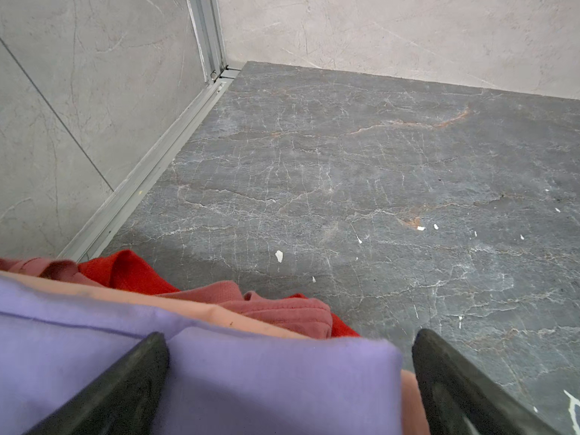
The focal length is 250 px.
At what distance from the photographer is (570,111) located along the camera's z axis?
329 millimetres

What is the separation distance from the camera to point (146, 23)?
0.314 metres

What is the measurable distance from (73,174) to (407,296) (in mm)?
340

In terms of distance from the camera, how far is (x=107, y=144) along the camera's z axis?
0.297 meters

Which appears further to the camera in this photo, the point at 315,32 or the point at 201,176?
the point at 315,32

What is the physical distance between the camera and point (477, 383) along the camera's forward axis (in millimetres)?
67

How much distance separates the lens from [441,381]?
8.0cm

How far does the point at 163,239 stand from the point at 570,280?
1.088 feet

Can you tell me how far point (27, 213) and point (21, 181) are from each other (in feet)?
0.092

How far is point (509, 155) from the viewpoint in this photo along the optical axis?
0.280m

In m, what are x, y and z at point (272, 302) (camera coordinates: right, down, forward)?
(-0.011, 0.047, 0.153)

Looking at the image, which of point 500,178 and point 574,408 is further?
point 500,178

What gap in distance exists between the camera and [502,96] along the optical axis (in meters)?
0.351

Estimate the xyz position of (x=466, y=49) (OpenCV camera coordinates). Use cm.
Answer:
(26.0, -23.1, 36.0)

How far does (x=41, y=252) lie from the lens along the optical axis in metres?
0.251

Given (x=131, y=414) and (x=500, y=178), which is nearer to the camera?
(x=131, y=414)
